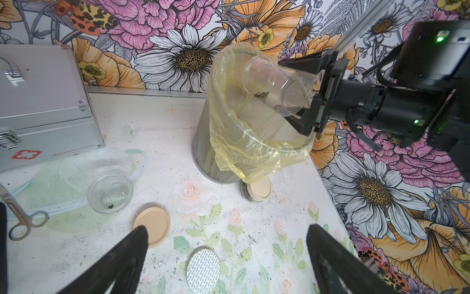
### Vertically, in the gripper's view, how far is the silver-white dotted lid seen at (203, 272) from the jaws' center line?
340 millimeters down.

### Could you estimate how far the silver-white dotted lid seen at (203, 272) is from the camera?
~386 millimeters.

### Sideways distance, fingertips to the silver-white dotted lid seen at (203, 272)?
62 millimeters left.

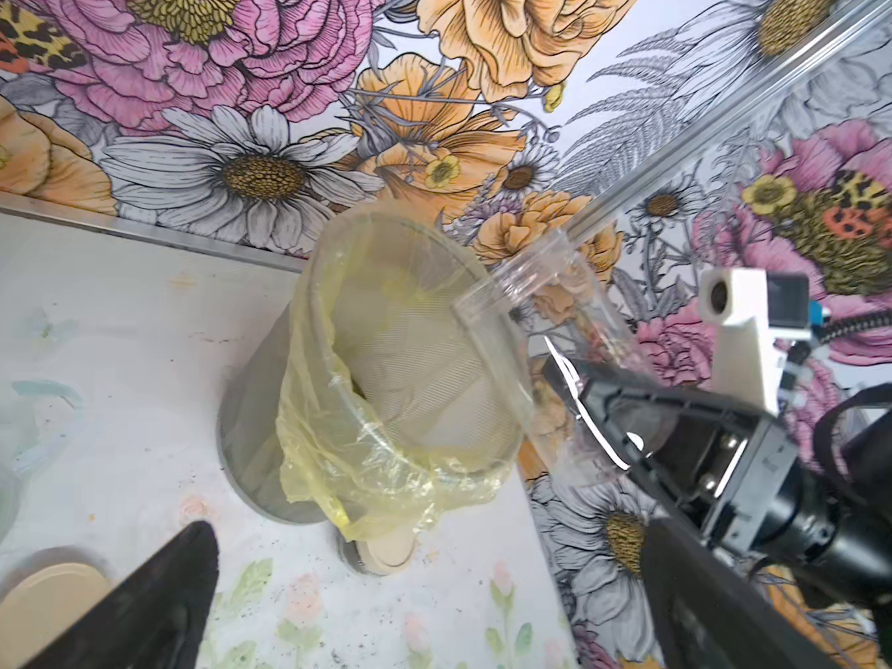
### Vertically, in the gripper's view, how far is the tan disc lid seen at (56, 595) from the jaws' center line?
278 millimeters down.

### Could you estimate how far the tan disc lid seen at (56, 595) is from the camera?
~360 millimeters.

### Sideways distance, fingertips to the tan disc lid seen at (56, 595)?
312 millimeters left.

